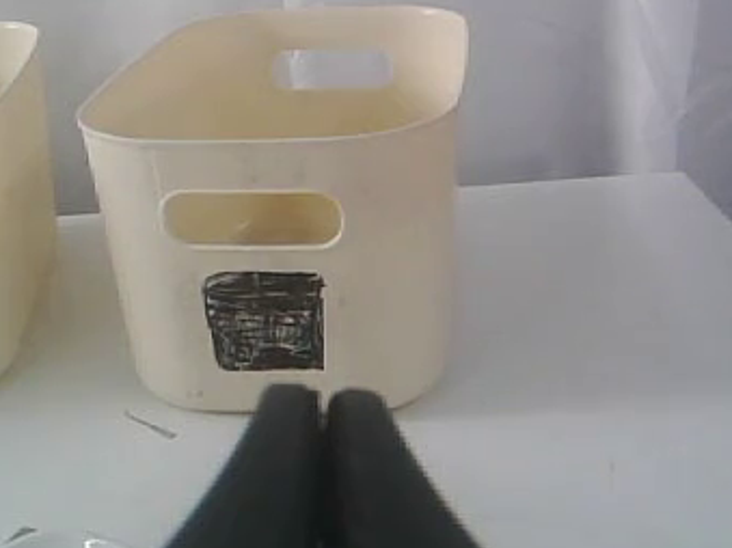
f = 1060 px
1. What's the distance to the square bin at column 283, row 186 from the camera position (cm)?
45.5 cm, roughly.
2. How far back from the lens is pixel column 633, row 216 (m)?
The camera is 0.720 m from pixel column 633, row 216.
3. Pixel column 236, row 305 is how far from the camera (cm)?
About 50.1 cm from the camera.
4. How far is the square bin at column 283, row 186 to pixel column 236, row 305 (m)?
Roughly 0.074 m.
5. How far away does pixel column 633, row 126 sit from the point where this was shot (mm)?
Close to 787 mm.
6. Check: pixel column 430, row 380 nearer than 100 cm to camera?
yes
